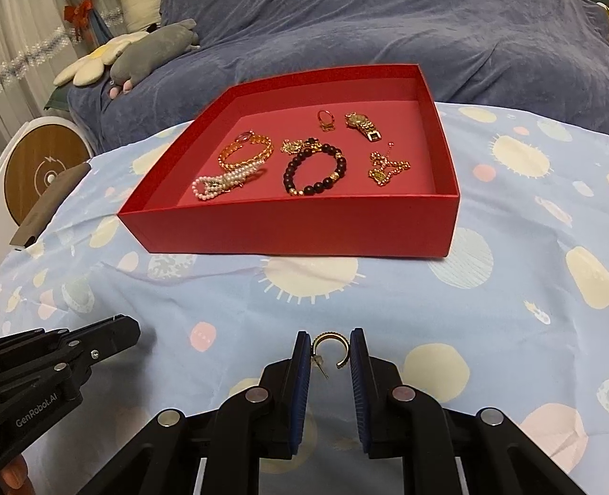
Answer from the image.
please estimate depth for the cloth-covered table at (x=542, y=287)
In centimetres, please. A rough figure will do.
13 centimetres
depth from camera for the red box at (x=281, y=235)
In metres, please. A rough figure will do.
0.18 metres
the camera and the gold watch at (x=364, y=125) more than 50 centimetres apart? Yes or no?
no
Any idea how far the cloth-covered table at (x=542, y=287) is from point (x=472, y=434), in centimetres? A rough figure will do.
13 centimetres
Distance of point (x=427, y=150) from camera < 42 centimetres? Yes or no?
yes
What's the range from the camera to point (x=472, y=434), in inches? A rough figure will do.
2 inches
